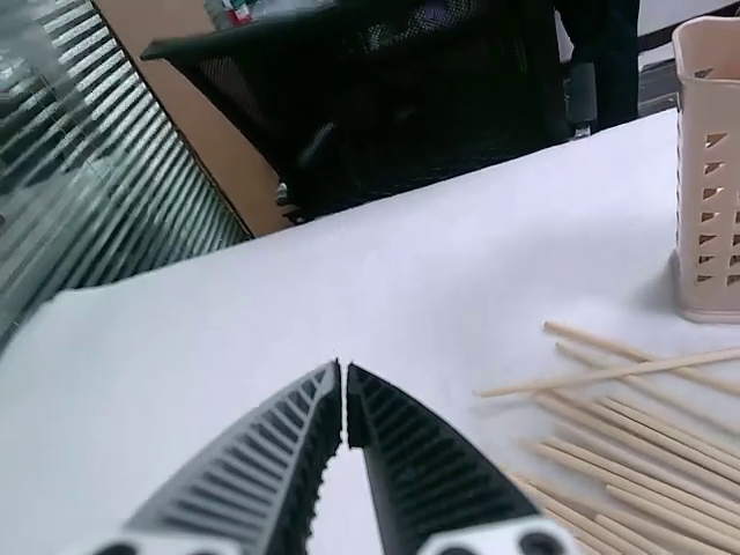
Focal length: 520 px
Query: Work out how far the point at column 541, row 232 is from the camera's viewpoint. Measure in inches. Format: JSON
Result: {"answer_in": 15.9}
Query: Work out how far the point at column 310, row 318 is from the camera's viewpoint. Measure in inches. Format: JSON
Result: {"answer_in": 17.0}
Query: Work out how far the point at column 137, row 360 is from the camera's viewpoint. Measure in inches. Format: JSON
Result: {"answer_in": 18.9}
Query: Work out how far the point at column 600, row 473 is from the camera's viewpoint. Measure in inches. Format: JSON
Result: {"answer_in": 10.2}
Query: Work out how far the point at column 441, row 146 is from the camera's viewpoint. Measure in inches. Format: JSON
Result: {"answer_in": 29.6}
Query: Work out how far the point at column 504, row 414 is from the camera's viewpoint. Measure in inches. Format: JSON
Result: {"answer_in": 11.8}
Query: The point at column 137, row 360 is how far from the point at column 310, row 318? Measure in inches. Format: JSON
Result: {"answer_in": 6.8}
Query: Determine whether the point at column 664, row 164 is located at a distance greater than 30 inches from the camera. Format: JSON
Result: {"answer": false}
